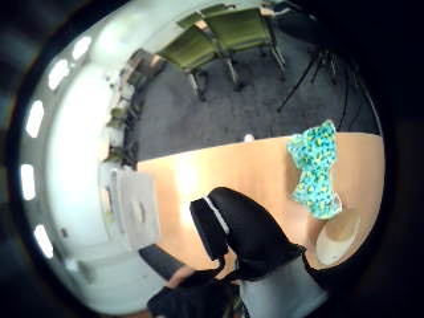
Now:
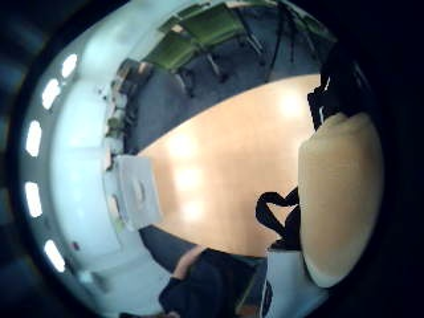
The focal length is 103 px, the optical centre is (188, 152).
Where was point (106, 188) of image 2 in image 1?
[100, 178]
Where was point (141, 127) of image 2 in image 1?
[144, 122]
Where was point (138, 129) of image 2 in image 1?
[141, 123]
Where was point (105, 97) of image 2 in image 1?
[112, 85]
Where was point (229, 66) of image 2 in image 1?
[248, 76]
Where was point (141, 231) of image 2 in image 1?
hidden
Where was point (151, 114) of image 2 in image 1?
[157, 111]
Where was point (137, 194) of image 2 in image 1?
[136, 215]
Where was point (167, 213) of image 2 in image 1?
[167, 235]
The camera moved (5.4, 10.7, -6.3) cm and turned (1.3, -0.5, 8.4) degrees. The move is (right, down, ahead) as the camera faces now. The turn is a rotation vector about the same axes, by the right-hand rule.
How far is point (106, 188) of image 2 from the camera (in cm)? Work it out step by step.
Same point in image 1: (100, 178)
Lens distortion: too large to triangulate
Depth by eye ≈ 218.4 cm
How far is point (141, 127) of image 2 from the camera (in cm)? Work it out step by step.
Same point in image 1: (144, 122)
Lens distortion: small
With the camera's turn undone = (144, 122) rotated by (-1.3, 0.5, -8.4) degrees = (142, 131)
Shift in y = 131 − 127 = 4 px, too small to triangulate
Depth by eye ≈ 223.7 cm
